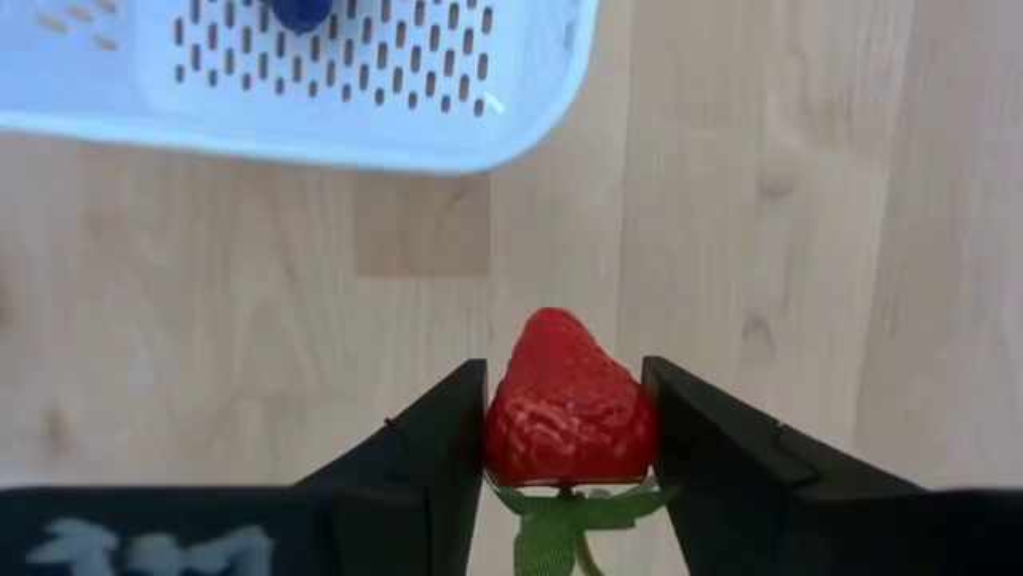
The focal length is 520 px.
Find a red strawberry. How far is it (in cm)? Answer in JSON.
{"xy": [569, 416], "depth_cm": 8.9}
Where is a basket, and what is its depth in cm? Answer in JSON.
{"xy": [427, 85], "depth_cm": 18.4}
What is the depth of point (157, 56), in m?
0.172
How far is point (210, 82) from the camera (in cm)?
17.7
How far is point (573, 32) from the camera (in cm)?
10.6
